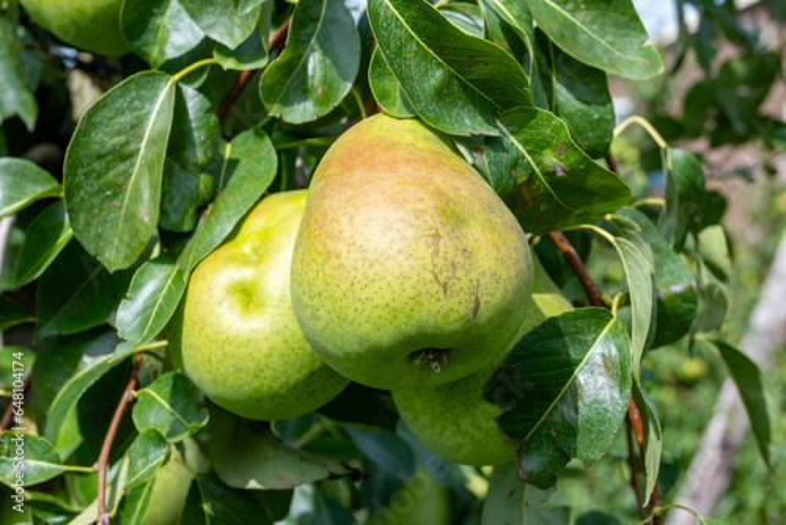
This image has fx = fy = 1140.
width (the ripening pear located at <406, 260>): 3.2 inches
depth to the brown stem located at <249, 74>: 16.5 inches
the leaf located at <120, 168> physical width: 1.3 inches
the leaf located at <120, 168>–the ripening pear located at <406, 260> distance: 4.6 inches
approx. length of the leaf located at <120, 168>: 2.6 inches
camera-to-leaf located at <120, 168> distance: 15.2 inches
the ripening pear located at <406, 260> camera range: 12.8 inches
